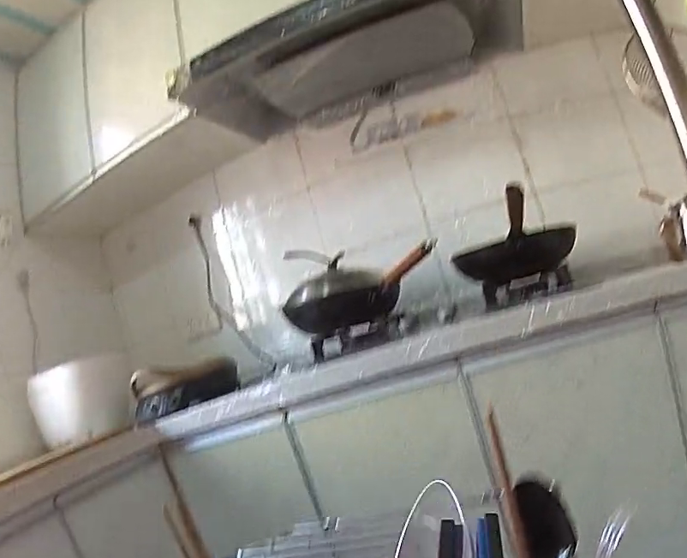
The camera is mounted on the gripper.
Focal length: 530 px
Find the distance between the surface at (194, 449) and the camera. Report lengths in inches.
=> 47.7
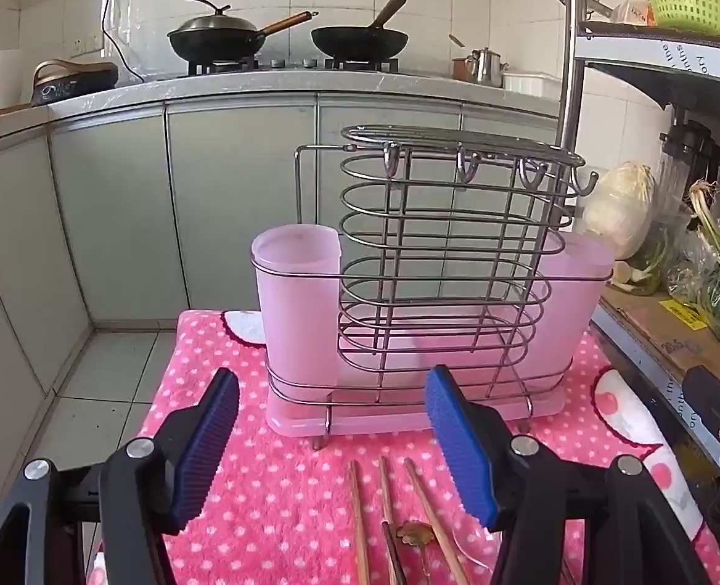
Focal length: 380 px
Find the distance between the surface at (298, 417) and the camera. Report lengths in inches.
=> 11.4
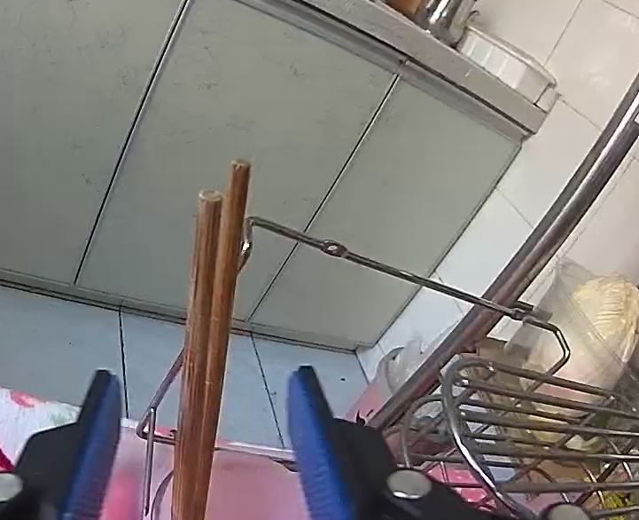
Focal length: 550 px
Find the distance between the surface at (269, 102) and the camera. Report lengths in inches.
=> 35.6
